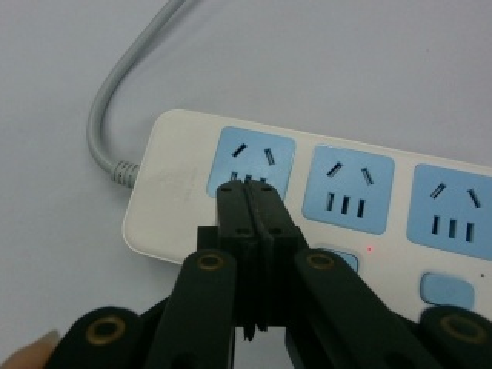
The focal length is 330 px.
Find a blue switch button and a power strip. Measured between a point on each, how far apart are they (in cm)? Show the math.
Blue switch button: pixel (446, 289), depth ≈ 12.6 cm
Power strip: pixel (428, 219), depth ≈ 13.4 cm
Offset across the image ≈ 2.6 cm
Depth offset = 13.4 - 12.6 = 0.8 cm
Total distance = √(offset across the image² + depth offset²) = √(2.6² + 0.8²) = 2.7 cm
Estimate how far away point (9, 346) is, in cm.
16.9
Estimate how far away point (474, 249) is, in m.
0.130
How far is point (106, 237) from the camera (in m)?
0.178
